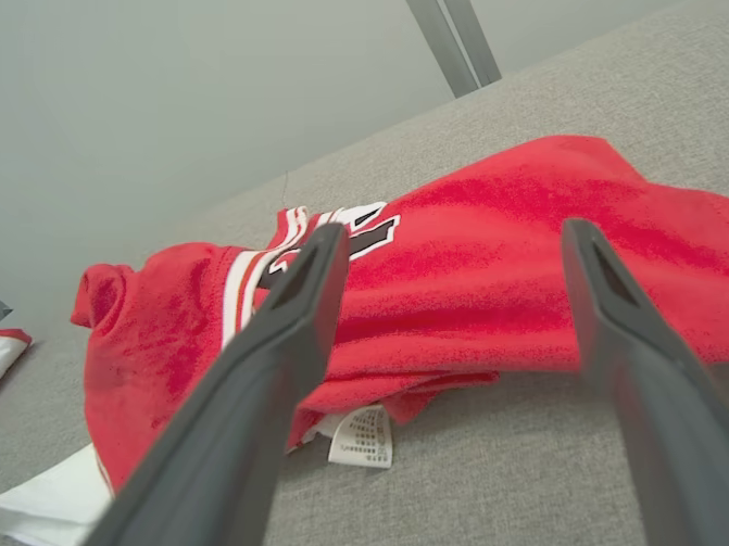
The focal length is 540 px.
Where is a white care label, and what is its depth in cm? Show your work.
Location: (361, 447)
Endpoints: (333, 433), (392, 437)
Size in pixels = √((392 − 333)² + (437 − 433)²) = 59 px
Actual size ≈ 2.3 cm
Depth = focal length × actual size ÷ size in pixels = 540 × 2.3 ÷ 59 = 21.1 cm
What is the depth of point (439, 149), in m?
0.391
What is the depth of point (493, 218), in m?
0.229
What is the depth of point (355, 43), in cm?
74.4
